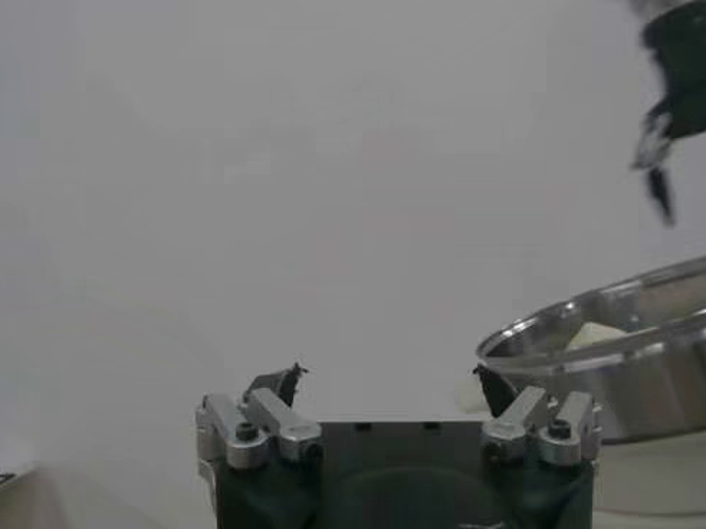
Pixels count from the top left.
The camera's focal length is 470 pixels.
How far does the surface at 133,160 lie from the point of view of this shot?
718mm

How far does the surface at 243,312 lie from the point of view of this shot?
718mm

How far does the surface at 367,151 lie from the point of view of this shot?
741mm

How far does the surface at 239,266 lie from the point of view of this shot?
721mm

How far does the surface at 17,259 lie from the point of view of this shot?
706mm

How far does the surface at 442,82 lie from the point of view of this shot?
750mm

